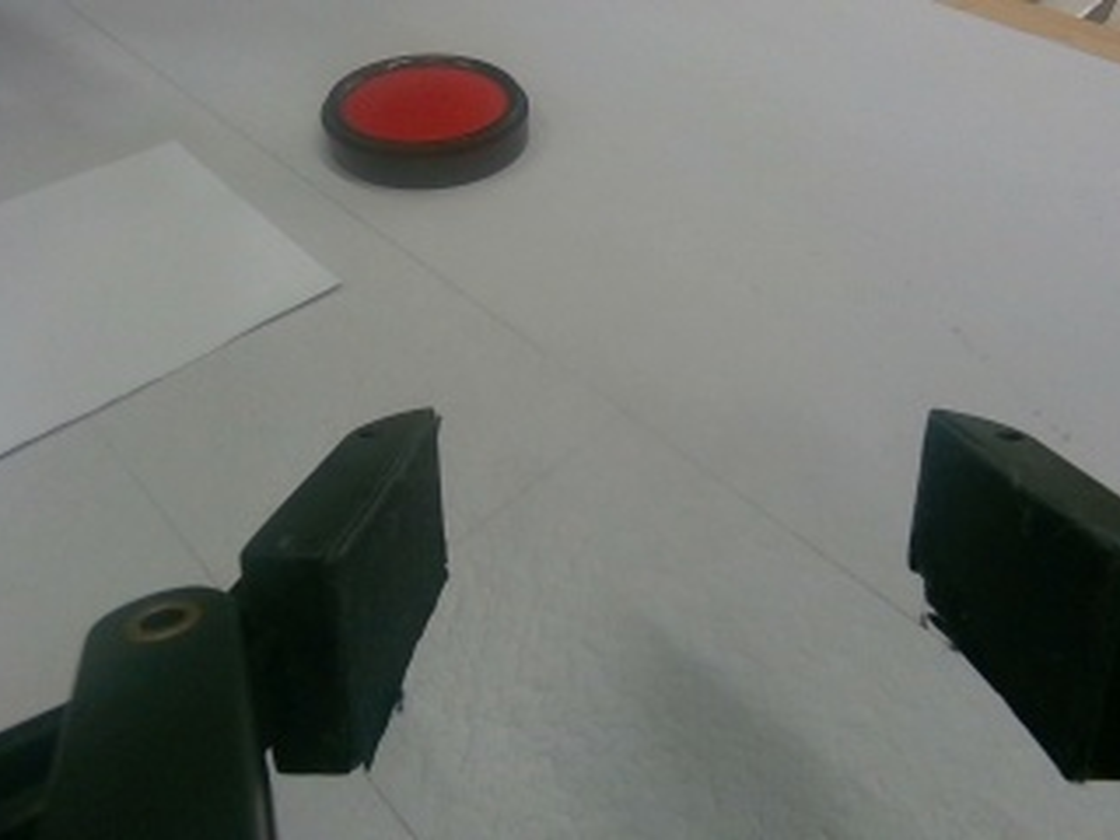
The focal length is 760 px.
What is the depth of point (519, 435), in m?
0.18
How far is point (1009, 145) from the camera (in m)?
0.27
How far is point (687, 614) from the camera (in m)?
0.15
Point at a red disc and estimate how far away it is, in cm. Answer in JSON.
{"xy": [425, 103], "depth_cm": 25.5}
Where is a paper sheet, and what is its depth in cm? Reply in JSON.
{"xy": [47, 302], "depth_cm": 20.3}
